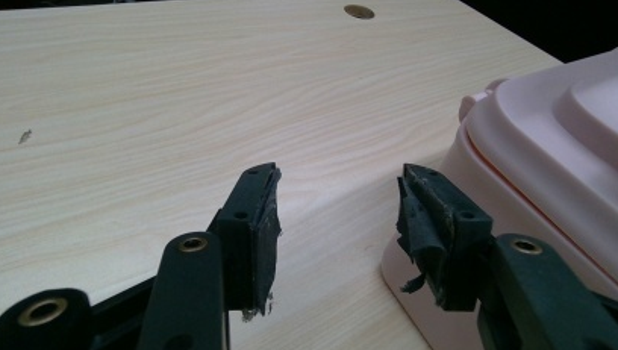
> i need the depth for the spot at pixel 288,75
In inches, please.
Estimated at 14.6 in.
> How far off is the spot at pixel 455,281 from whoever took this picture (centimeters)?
Around 7.7 cm.
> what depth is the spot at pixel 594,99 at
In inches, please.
Depth: 4.6 in.
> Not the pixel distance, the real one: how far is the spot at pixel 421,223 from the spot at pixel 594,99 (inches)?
roughly 3.5 in
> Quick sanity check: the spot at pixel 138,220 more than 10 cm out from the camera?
Yes.
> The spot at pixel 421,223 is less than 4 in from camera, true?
Yes.
